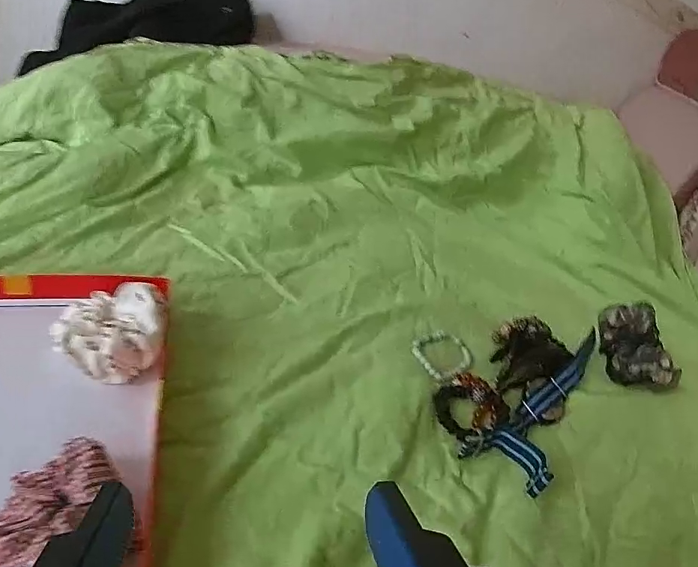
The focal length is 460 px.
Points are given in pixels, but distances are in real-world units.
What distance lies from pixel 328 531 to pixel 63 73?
688 mm

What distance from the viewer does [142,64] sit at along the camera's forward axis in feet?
1.922

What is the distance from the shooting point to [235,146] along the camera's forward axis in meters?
0.585

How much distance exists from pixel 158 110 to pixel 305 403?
48.8 cm

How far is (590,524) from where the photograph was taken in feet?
0.871

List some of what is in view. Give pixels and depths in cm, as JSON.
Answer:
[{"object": "bed", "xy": [330, 222], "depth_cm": 53.4}, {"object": "red tray", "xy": [157, 439], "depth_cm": 23.8}]

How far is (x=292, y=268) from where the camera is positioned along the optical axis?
0.447m

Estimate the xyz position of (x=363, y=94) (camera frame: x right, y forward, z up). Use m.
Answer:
(0.030, 0.597, 0.260)

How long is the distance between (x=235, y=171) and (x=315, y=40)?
1.362 ft

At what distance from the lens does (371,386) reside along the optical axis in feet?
1.084

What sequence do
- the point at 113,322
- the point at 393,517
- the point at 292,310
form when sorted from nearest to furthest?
1. the point at 393,517
2. the point at 113,322
3. the point at 292,310

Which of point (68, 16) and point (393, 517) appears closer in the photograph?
point (393, 517)

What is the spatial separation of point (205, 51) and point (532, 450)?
66.4cm

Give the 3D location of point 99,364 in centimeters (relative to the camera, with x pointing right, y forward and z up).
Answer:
(-16.5, 27.0, -5.0)

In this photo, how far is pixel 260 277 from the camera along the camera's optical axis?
1.399ft

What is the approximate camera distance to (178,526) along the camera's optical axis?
0.211 m

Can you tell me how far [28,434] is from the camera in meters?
0.224
